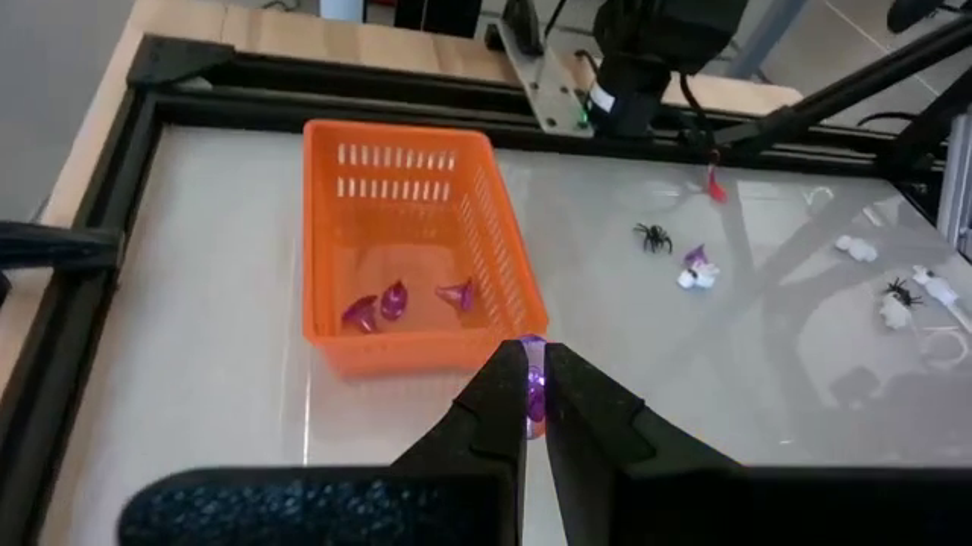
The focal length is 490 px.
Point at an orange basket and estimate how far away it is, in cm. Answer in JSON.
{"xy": [407, 244], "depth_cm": 31.8}
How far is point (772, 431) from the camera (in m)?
0.303
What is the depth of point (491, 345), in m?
0.248
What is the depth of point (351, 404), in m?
0.248
